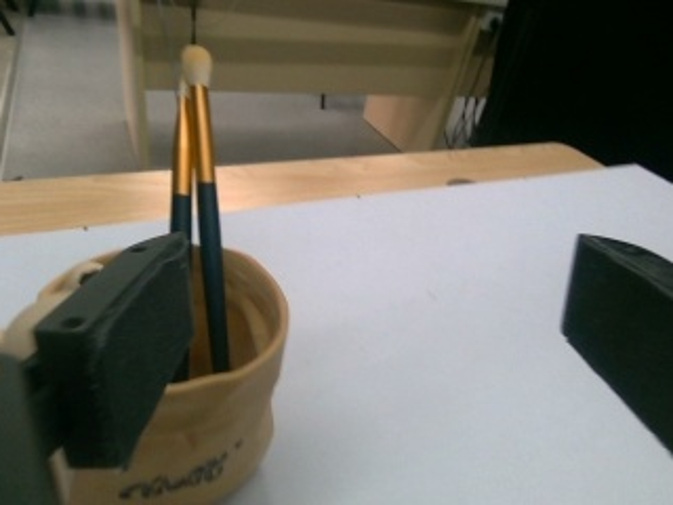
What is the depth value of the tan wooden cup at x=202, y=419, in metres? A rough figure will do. 0.13 metres
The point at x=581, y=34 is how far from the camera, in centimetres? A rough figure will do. 119 centimetres
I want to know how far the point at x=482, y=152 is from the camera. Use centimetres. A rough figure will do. 55 centimetres
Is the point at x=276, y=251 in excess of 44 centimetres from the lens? nope
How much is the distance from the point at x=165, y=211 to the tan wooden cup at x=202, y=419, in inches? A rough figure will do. 10 inches
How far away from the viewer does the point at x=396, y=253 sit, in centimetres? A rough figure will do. 32 centimetres
